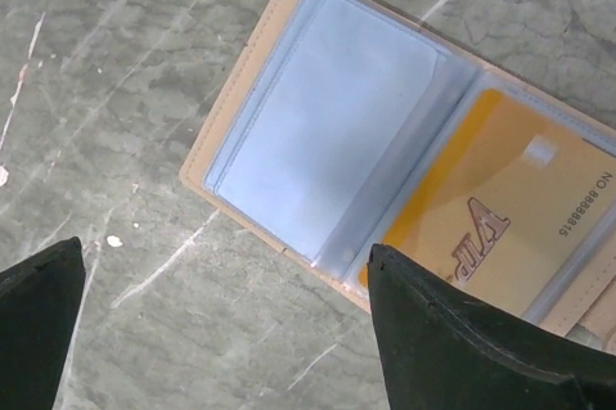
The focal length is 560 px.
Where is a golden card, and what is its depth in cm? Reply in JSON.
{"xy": [520, 188], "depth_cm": 19.5}
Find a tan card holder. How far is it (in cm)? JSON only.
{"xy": [603, 303], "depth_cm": 19.4}
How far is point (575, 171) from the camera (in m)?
0.187
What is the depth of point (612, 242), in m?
0.190
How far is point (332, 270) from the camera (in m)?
0.227
